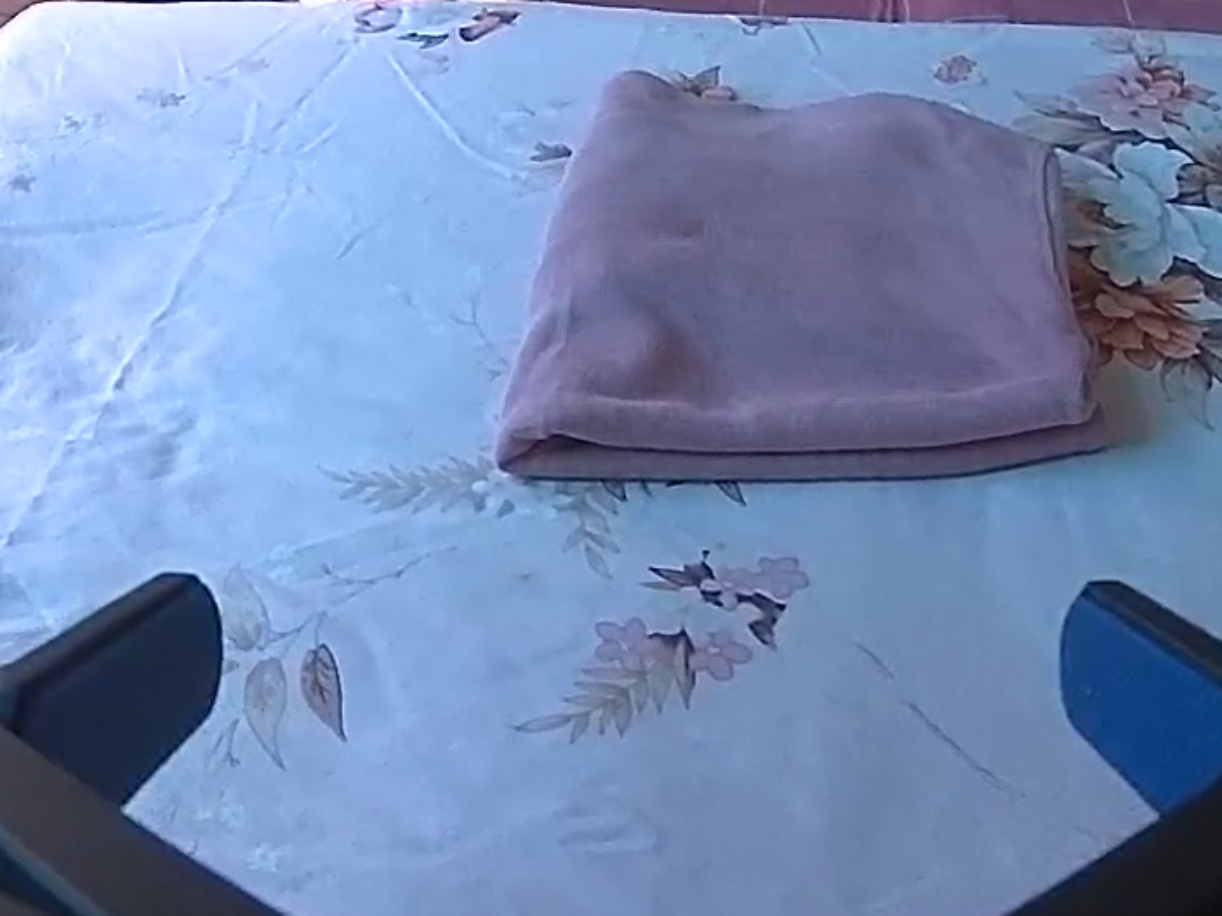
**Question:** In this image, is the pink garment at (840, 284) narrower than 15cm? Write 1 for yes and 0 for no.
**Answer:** 0

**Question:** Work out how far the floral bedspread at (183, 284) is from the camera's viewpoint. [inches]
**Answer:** Depth: 25.7in.

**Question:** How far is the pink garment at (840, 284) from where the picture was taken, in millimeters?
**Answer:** Maybe 575mm.

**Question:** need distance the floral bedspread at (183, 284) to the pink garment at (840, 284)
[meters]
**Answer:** That's roughly 0.339m.

